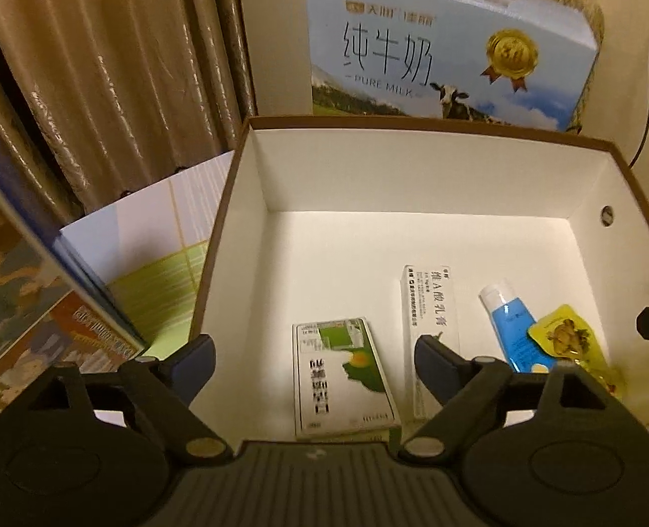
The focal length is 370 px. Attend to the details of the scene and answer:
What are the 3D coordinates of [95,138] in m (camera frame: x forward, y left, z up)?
(1.159, 0.858, 0.463)

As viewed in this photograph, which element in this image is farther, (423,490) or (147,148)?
(147,148)

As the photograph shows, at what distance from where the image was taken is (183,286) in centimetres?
33.6

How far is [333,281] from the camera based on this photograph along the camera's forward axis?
0.335 m

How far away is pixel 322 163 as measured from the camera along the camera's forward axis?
0.320 metres

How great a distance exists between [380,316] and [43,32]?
49.59 inches

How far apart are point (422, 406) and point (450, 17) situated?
0.318m

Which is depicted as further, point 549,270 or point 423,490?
point 549,270

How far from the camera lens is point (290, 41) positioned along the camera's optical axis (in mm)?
789

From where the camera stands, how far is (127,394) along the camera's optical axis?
0.076 meters

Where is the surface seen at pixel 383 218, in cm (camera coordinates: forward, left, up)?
(37.0, -5.9, 4.4)

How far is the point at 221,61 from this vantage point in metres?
1.084

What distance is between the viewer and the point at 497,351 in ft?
0.947

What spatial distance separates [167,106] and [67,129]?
39.0cm

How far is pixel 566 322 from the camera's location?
0.940ft

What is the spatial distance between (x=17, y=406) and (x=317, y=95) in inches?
16.26

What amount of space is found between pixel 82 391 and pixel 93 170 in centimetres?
147.1

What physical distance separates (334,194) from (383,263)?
81mm

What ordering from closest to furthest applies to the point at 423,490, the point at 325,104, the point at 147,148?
the point at 423,490, the point at 325,104, the point at 147,148

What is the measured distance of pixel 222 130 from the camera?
4.411ft

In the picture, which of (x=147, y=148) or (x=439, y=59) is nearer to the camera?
(x=439, y=59)

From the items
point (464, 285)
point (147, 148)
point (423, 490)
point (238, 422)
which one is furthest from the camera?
point (147, 148)

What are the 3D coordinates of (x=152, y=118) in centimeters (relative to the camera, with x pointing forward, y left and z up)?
(123.0, 64.6, 54.4)
